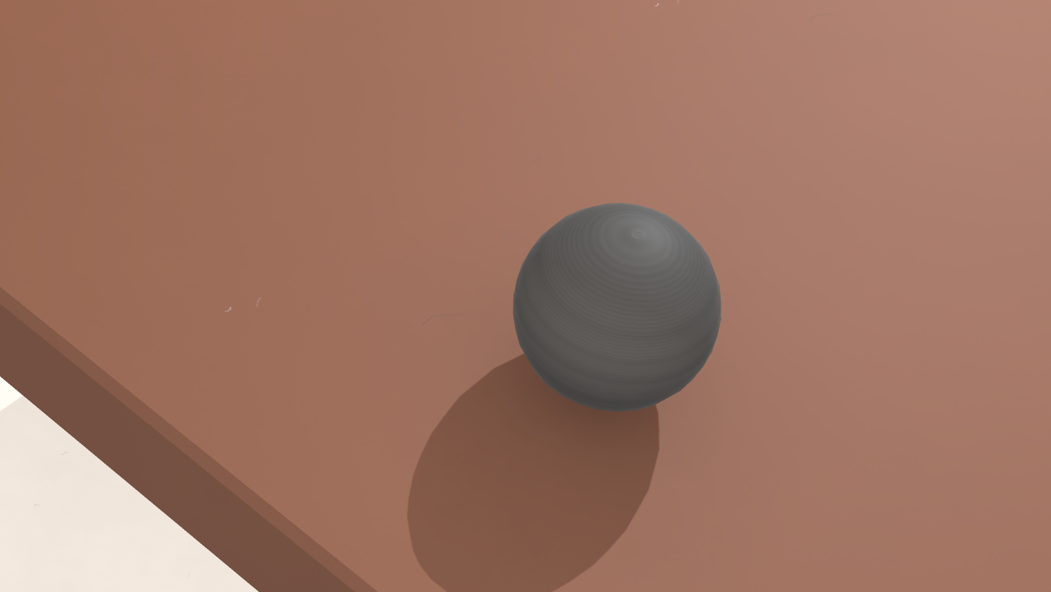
- 60 centimeters — is the ball located at x=617, y=307 closer than that to the camera?
- Yes.
- How far away does the spot at x=709, y=263 sit from the point where this was shot?
- 37.2 centimeters.
- Give me the range from the camera to the spot at x=608, y=294.
- 35.7 centimeters.
- Report the depth value at the spot at x=387, y=197.
- 42.1 centimeters.
- How far is the spot at x=546, y=300 from where the picture was taken?
- 36.3 centimeters.
